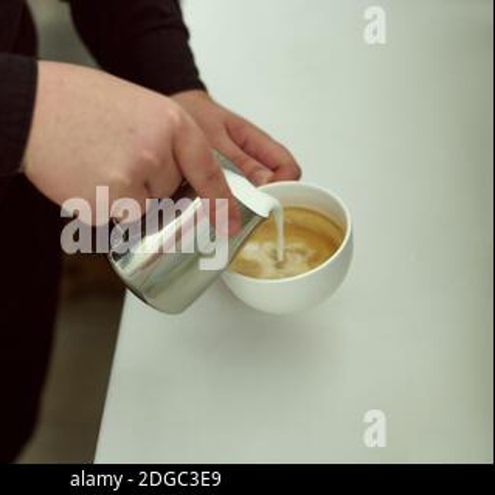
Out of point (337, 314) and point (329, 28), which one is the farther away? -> Point (329, 28) is more distant.
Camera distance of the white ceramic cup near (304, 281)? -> 84.4 cm or so.
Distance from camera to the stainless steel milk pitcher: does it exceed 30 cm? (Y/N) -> Y
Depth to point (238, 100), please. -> Looks like 103.7 cm.
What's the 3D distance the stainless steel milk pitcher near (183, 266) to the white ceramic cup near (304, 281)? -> About 8.3 cm apart.
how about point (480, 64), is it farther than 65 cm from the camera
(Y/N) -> Y
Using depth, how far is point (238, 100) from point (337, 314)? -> About 21.6 cm.
